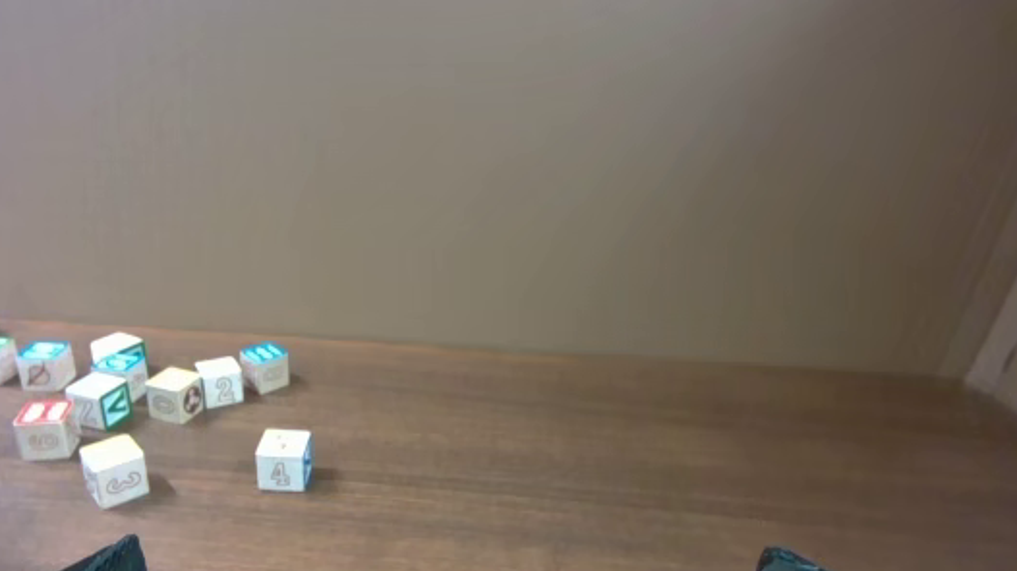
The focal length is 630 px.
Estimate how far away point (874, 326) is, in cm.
63.1
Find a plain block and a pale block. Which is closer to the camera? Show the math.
Plain block: pixel (219, 370), depth ≈ 49.7 cm
Pale block: pixel (113, 457), depth ≈ 38.3 cm
Comparison: 38.3 < 49.7
Closer to the camera: pale block
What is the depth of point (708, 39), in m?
0.525
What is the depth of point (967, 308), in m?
0.623
